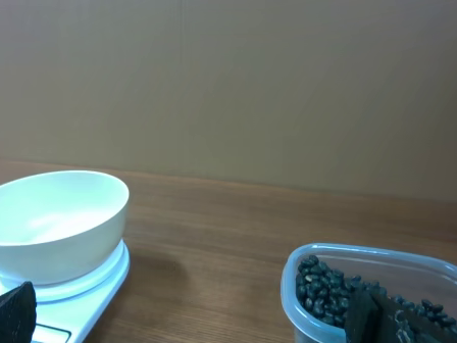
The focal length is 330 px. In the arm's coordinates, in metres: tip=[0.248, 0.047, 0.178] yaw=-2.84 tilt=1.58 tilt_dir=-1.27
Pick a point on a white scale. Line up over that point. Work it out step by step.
White scale: at (71, 300)
Spot straight below the gripper: below the picture
Gap right in the picture ≈ -0.125 m
Gap up in the picture ≈ 0.175 m
Picture right, in the arm's axes = (cos(yaw), sin(yaw)) = (cos(-2.84), sin(-2.84)) = (-0.955, -0.297)
Picture up, in the arm's axes = (-sin(yaw), cos(yaw)) = (0.297, -0.955)
Move = gap right × picture right + gap up × picture up = -0.125 × (-0.955, -0.297) + 0.175 × (0.297, -0.955) = (0.171, -0.130) m
Target = tip + move = (0.248, 0.047) + (0.171, -0.130) = (0.419, -0.083) m
Length of the move = √(0.171² + (-0.130)²) = 0.215 m
Lined up to begin with (within 0.02 m)? 0.215 ≥ 0.02, so no
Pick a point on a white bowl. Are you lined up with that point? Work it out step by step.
White bowl: at (42, 225)
Spot straight below the gripper: below the picture
Gap right in the picture ≈ -0.191 m
Gap up in the picture ≈ 0.274 m
Picture right, in the arm's axes = (cos(yaw), sin(yaw)) = (cos(-2.84), sin(-2.84)) = (-0.955, -0.297)
Picture up, in the arm's axes = (-sin(yaw), cos(yaw)) = (0.297, -0.955)
Move = gap right × picture right + gap up × picture up = -0.191 × (-0.955, -0.297) + 0.274 × (0.297, -0.955) = (0.264, -0.205) m
Target = tip + move = (0.248, 0.047) + (0.264, -0.205) = (0.512, -0.158) m
Length of the move = √(0.264² + (-0.205)²) = 0.334 m
Lined up (within 0.02 m)? 0.334 ≥ 0.02, so no
